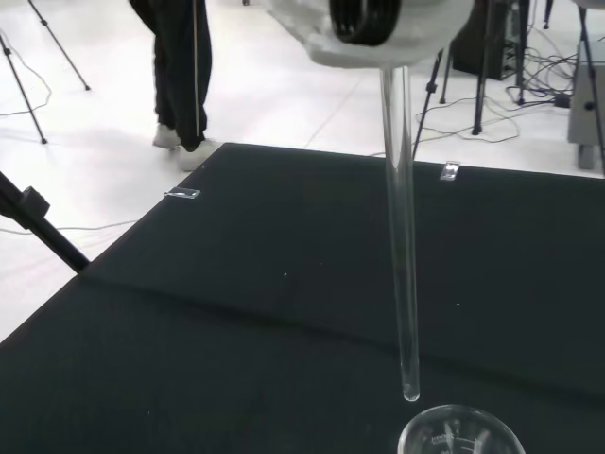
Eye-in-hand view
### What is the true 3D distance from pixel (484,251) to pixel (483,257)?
1.2 centimetres

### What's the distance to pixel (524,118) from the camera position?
256.6 centimetres

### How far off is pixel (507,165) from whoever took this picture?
225.0 centimetres

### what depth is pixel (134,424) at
46.9 centimetres

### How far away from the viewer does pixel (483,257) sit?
60.2 centimetres

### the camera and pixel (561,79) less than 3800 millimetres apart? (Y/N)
Y

